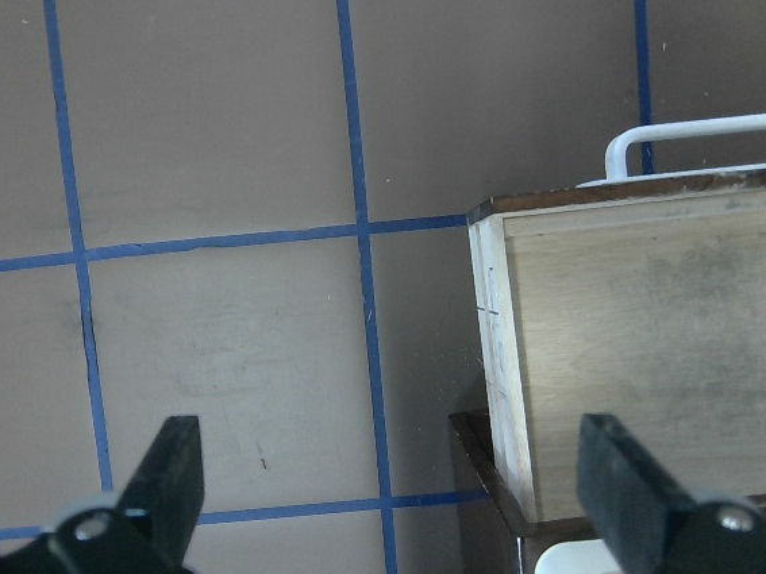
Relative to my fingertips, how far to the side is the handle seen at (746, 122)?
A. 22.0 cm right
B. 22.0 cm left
A.

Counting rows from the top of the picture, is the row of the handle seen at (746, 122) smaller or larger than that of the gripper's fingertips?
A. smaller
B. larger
A.

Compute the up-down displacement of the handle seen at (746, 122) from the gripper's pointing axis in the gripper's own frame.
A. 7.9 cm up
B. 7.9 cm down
A.

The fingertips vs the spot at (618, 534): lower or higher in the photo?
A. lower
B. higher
B.

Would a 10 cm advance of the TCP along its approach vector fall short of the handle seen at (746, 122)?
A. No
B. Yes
B.

